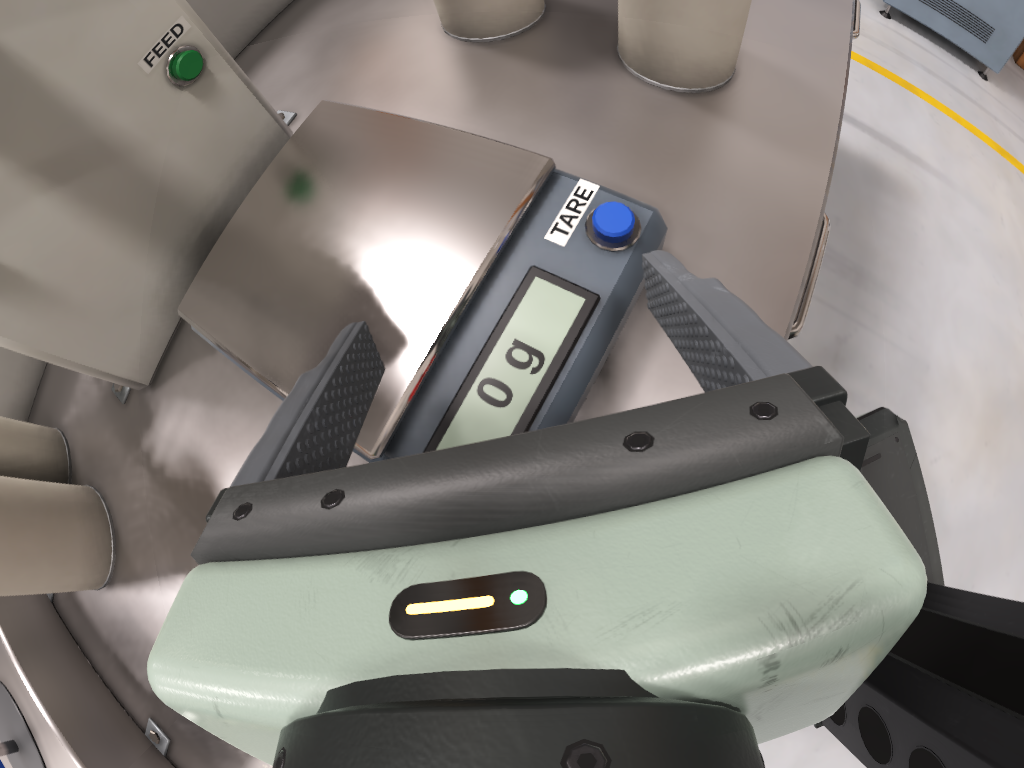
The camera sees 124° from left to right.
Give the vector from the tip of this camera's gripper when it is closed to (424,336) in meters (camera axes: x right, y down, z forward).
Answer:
(-0.041, 0.004, 0.047)

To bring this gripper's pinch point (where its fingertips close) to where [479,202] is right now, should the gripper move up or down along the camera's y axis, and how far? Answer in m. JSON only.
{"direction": "up", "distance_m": 0.070}

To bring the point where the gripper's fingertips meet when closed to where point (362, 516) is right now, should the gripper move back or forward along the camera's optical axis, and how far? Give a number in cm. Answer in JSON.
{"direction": "back", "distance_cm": 11.5}

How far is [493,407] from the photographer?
223mm

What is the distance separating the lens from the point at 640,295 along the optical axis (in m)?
0.274

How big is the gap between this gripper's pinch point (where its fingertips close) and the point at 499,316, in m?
0.054

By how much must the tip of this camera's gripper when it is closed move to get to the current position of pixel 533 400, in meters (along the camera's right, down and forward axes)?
(0.012, 0.036, 0.038)

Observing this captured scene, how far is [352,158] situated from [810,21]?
456 millimetres

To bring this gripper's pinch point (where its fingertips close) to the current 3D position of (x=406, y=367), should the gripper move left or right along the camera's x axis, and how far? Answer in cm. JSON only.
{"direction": "left", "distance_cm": 5.0}

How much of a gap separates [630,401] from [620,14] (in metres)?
0.288

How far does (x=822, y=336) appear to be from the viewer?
41.79 inches

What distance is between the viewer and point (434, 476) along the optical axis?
0.073 m

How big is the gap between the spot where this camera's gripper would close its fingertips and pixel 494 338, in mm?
49

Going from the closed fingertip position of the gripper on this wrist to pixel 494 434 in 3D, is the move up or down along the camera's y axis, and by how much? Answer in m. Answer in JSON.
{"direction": "down", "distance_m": 0.051}

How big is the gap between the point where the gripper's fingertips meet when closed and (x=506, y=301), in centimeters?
5.6

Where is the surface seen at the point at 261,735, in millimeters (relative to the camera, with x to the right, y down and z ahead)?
(-35, 50, 47)

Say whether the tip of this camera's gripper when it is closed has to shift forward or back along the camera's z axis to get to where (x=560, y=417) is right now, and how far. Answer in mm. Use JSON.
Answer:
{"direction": "forward", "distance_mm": 44}

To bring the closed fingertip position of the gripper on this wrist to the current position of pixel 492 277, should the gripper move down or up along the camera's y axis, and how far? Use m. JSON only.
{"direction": "up", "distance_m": 0.028}

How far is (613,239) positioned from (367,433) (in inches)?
6.15

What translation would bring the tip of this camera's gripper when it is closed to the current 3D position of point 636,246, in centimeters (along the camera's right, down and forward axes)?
(6.7, -4.4, 5.1)
